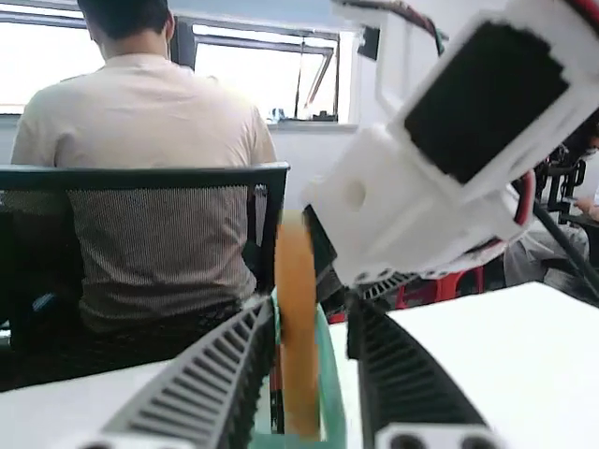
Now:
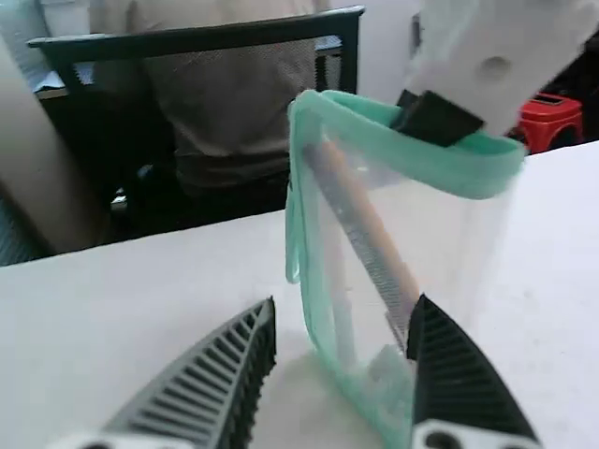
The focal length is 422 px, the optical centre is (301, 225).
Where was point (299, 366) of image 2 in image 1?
out of view
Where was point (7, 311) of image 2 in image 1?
out of view
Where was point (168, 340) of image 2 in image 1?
out of view
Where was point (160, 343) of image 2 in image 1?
out of view
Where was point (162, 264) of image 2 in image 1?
[56, 424]
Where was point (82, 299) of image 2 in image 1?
out of view
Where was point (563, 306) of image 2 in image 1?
out of view
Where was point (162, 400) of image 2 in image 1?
on the gripper
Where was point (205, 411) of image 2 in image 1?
on the gripper
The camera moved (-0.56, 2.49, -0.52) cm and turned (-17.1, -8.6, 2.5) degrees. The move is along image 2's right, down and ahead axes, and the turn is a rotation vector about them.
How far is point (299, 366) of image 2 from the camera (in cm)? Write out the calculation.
Same point in image 1: out of view, so can't triangulate
Depth ≈ 34.1 cm
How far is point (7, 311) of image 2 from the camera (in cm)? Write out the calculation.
Same point in image 1: out of view, so can't triangulate
Depth ≈ 48.0 cm
